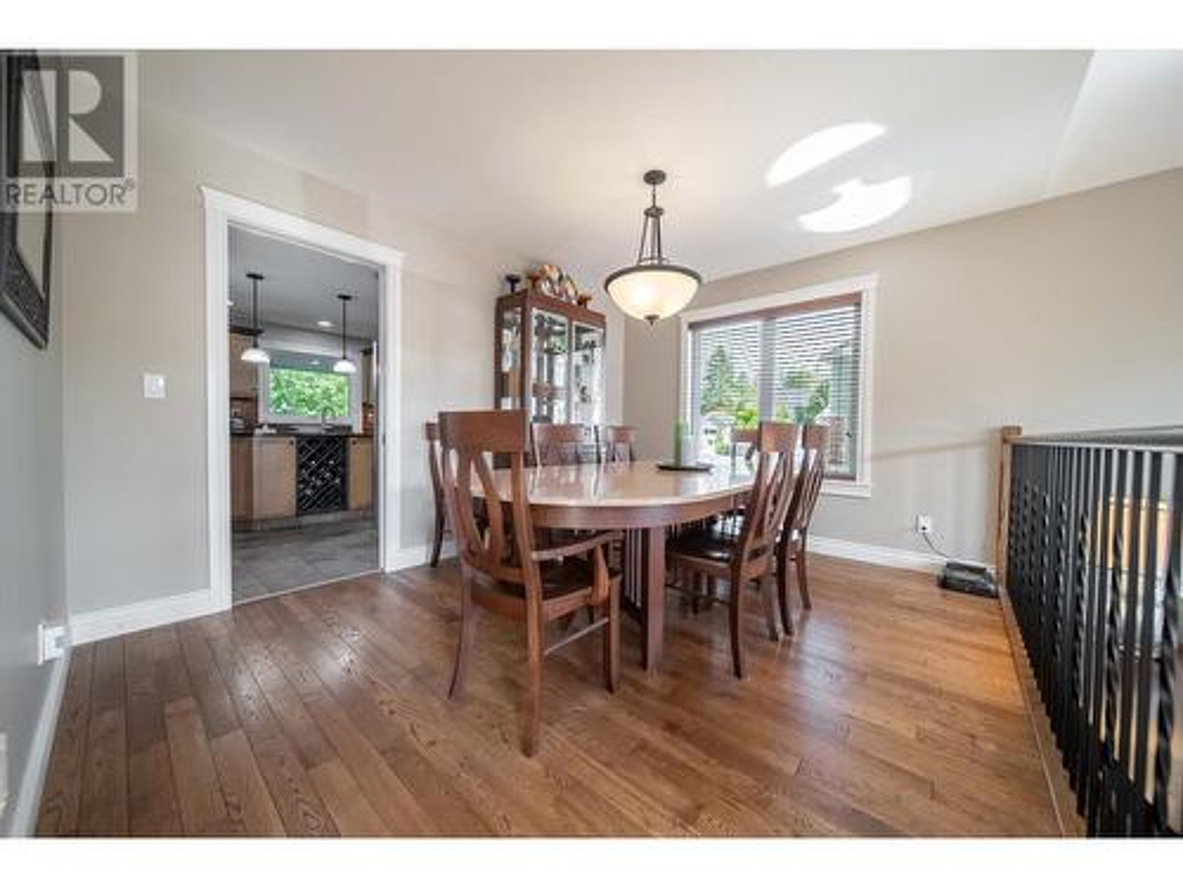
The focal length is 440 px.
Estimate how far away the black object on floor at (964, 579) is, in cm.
260.9
